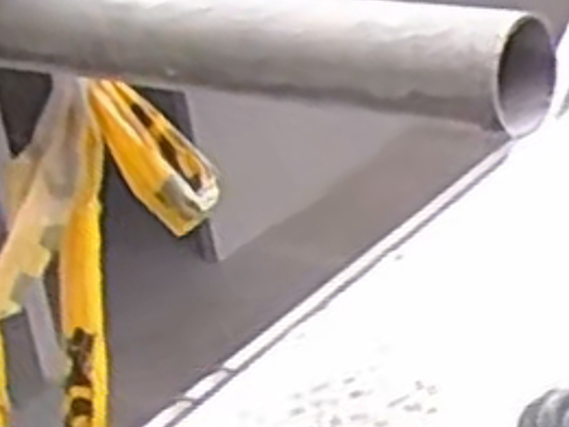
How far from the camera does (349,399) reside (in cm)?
90.0

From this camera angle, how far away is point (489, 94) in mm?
515

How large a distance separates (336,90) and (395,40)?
0.037m

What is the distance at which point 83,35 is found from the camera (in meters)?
0.635

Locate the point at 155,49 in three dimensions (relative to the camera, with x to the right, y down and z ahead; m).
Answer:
(-0.055, -0.071, 0.614)

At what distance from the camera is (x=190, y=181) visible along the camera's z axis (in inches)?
29.63

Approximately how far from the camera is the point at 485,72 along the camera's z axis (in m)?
0.513

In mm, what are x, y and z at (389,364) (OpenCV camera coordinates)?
(69, 100, 932)

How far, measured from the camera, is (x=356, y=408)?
2.918 ft

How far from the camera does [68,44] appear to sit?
64.7 centimetres

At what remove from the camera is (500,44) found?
513mm

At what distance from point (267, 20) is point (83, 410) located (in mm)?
371

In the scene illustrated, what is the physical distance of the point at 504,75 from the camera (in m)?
0.519

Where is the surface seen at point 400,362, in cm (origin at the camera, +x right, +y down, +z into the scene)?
(7.7, 9.9, 93.6)
